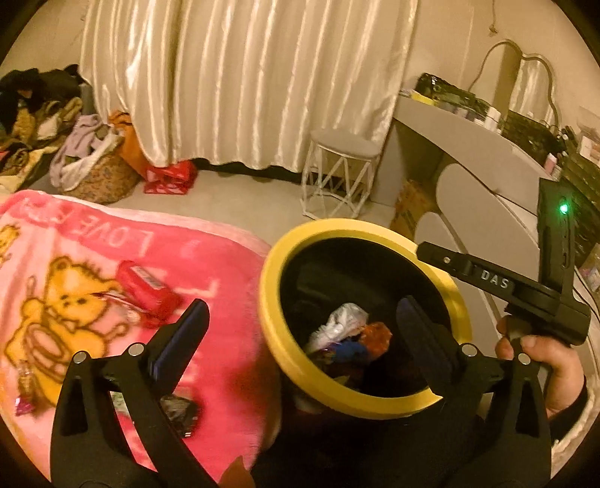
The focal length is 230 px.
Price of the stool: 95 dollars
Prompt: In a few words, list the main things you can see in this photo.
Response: Bin, blanket, stool, curtain, clothes, mirror, gripper

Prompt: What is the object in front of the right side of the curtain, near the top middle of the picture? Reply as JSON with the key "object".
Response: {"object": "stool"}

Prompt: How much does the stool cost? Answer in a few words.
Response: 95 dollars

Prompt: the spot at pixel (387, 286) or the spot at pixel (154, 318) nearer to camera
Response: the spot at pixel (154, 318)

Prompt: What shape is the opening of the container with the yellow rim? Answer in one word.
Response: Round

